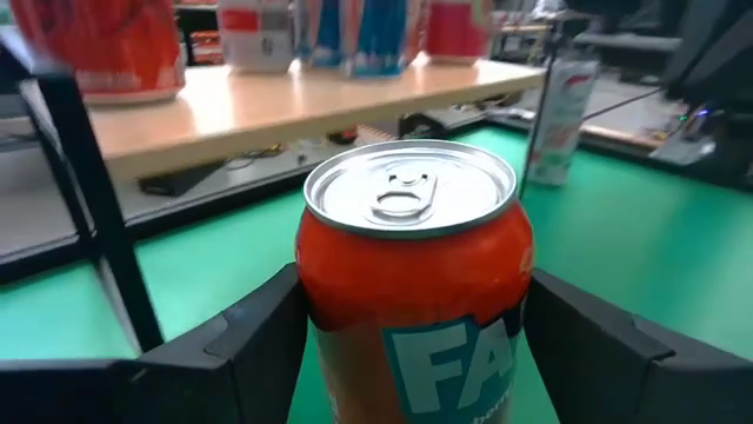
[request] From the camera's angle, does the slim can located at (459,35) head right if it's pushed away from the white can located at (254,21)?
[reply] yes
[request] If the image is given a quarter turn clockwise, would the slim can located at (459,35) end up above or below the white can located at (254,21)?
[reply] below
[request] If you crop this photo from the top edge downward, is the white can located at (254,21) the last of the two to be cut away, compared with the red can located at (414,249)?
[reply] no
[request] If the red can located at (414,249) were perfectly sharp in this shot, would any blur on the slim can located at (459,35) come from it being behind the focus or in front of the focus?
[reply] behind the focus
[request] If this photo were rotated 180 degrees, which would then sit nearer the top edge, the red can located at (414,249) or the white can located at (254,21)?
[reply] the red can
